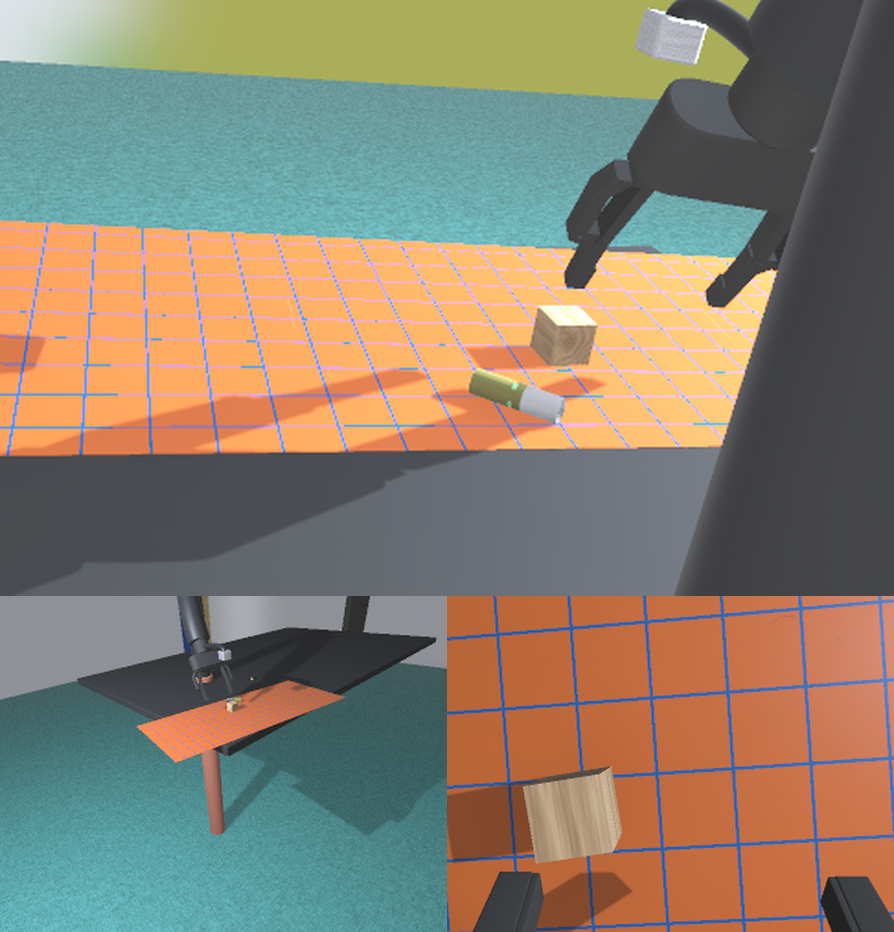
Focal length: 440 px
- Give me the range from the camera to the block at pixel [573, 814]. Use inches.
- 5.8 inches
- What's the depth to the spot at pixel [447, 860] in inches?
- 7.0 inches
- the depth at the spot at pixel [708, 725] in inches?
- 6.7 inches
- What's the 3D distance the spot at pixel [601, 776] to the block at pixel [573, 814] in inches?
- 0.6 inches
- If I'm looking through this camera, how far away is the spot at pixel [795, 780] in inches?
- 6.8 inches
